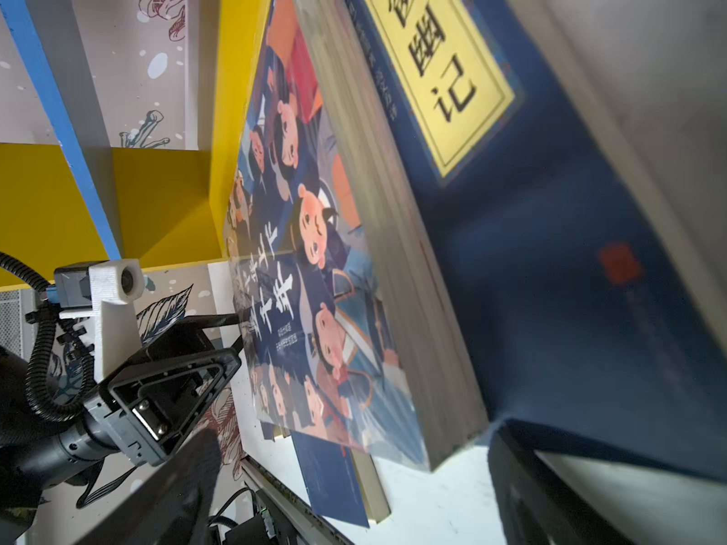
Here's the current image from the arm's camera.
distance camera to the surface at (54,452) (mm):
237
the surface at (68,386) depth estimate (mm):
241
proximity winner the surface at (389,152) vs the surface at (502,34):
surface at (502,34)
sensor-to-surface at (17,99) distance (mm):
567
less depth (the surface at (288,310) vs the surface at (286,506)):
surface at (288,310)
